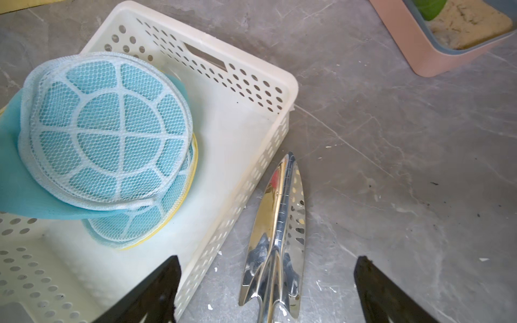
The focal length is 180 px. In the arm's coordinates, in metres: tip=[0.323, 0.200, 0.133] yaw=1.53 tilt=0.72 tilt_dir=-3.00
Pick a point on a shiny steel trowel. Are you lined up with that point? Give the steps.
Shiny steel trowel: pixel (276, 224)
Spot straight below the gripper: (281, 236)
Gap right in the picture ≈ -0.005 m
Gap up in the picture ≈ 0.013 m
Picture right, in the arm's axes = (cos(yaw), sin(yaw)) = (cos(1.53), sin(1.53)) = (0.041, 0.999)
Picture up, in the arm's axes = (-sin(yaw), cos(yaw)) = (-0.999, 0.041)
Move = gap right · picture right + gap up · picture up = -0.005 · (0.041, 0.999) + 0.013 · (-0.999, 0.041) = (-0.013, -0.004) m
Goal = tip + move = (0.323, 0.200) + (-0.013, -0.004) = (0.310, 0.196) m
Length of the move = √((-0.013)² + (-0.004)²) = 0.014 m
Lined up (within 0.02 m)? 0.014 < 0.02, so yes
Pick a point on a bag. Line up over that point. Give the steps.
Bag: pixel (106, 133)
Spot straight below the gripper: (281, 236)
Gap right in the picture ≈ -0.205 m
Gap up in the picture ≈ 0.108 m
Picture right, in the arm's axes = (cos(yaw), sin(yaw)) = (cos(1.53), sin(1.53)) = (0.041, 0.999)
Picture up, in the arm's axes = (-sin(yaw), cos(yaw)) = (-0.999, 0.041)
Move = gap right · picture right + gap up · picture up = -0.205 · (0.041, 0.999) + 0.108 · (-0.999, 0.041) = (-0.116, -0.200) m
Goal = tip + move = (0.323, 0.200) + (-0.116, -0.200) = (0.207, 0.000) m
Length of the move = √((-0.116)² + (-0.200)²) = 0.231 m
Lined up already (within 0.02 m)? 0.231 ≥ 0.02, so no
